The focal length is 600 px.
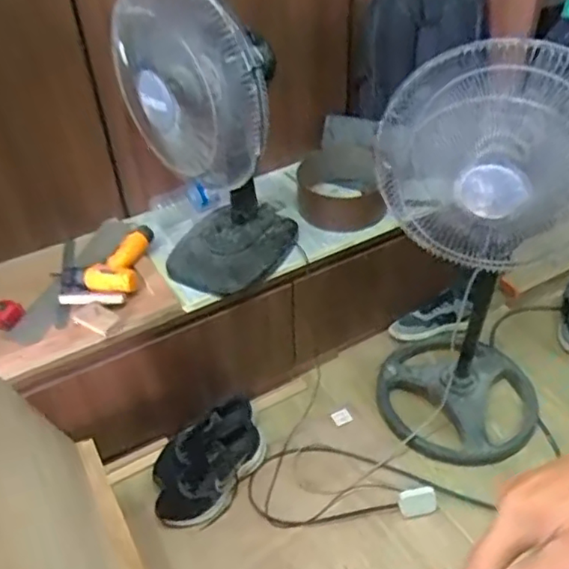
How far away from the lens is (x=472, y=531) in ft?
4.195

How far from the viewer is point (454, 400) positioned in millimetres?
1511

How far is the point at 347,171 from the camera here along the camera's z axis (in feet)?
5.457

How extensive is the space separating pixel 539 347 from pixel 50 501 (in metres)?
1.421

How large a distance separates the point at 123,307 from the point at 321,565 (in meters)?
0.703

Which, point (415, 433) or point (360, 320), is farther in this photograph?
point (360, 320)

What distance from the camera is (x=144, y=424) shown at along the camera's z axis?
1.456 meters

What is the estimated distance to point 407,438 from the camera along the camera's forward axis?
146.9 cm

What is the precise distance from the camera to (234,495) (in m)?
1.348

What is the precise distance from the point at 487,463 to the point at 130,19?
4.108 ft

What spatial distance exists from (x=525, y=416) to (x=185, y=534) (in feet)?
2.951

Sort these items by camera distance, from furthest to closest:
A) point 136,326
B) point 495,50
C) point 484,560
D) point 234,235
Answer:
point 234,235 → point 136,326 → point 495,50 → point 484,560

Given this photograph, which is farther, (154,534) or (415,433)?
(415,433)

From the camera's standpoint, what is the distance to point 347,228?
1.531m

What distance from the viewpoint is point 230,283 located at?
133.1 centimetres

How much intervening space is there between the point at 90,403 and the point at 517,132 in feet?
3.301

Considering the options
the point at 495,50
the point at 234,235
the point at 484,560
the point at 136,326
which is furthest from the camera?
the point at 234,235

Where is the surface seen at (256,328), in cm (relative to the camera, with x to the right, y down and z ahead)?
(-7.1, 11.1, 149.3)

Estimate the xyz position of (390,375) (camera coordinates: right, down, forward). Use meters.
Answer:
(0.296, 0.255, 1.658)

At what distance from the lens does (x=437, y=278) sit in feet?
5.637

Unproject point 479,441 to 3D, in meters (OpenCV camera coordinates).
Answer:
(0.492, 0.396, 1.487)

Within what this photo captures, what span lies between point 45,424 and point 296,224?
0.803 meters

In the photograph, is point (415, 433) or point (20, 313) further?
point (415, 433)
